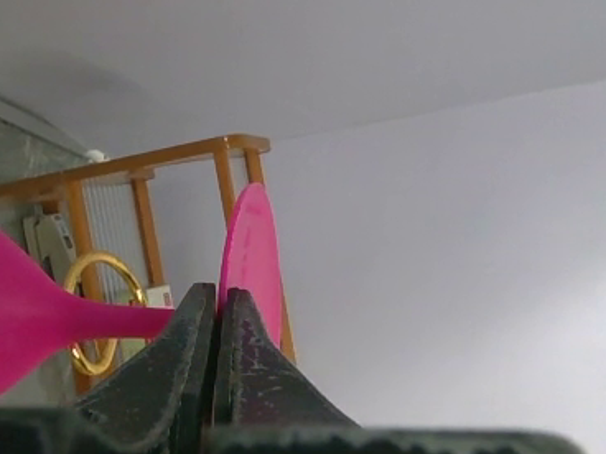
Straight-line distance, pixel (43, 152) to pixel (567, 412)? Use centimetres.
Close to 69 cm.
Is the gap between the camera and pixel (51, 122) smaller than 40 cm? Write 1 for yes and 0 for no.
0
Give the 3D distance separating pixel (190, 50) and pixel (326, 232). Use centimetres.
Looks like 32 cm.
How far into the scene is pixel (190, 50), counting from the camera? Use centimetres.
The camera is 63 cm from pixel (190, 50).
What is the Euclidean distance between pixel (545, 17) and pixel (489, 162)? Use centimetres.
approx 22 cm
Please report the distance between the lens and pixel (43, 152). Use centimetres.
It's 75 cm away.
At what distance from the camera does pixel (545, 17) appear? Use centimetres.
Pixel (545, 17) sits about 64 cm away.
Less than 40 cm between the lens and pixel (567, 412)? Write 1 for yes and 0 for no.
0
